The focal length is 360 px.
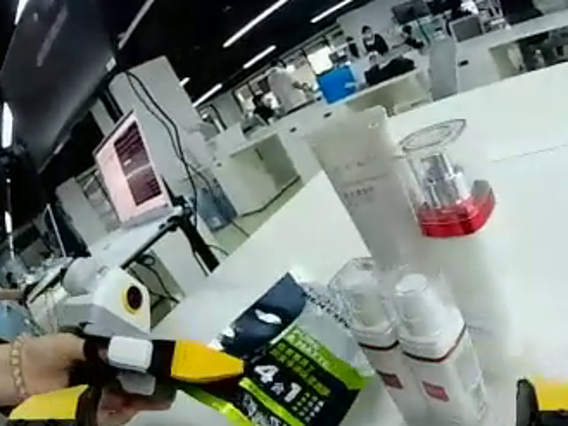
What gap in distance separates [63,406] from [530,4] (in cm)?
449.6

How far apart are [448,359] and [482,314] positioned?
4.4cm

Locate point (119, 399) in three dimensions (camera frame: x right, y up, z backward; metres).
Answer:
(-0.138, -0.151, -0.251)

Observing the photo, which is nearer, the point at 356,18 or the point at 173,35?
the point at 173,35

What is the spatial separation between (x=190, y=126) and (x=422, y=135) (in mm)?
4758

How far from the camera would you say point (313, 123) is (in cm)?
297.3

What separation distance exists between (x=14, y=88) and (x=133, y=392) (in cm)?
102.1

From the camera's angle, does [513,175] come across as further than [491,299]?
Yes

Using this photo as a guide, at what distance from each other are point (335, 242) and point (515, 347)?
1.140ft

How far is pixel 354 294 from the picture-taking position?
0.584 ft

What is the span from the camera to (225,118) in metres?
5.581

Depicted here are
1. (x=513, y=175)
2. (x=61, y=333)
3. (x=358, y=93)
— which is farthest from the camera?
(x=358, y=93)

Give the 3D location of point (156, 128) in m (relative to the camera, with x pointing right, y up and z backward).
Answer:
(-1.629, 1.083, -4.371)

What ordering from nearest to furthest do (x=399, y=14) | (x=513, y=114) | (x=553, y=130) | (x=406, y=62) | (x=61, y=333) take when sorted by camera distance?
(x=61, y=333), (x=553, y=130), (x=513, y=114), (x=406, y=62), (x=399, y=14)

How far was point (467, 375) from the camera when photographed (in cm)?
15.7

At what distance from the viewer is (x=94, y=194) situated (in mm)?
4895

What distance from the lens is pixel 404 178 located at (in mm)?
189

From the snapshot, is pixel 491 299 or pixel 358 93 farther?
pixel 358 93

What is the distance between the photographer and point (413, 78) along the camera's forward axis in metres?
2.493

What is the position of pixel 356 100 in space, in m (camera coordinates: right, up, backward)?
(0.569, 0.901, -2.781)

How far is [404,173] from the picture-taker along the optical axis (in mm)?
187

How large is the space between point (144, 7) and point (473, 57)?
3304mm

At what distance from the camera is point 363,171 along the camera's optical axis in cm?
21.0
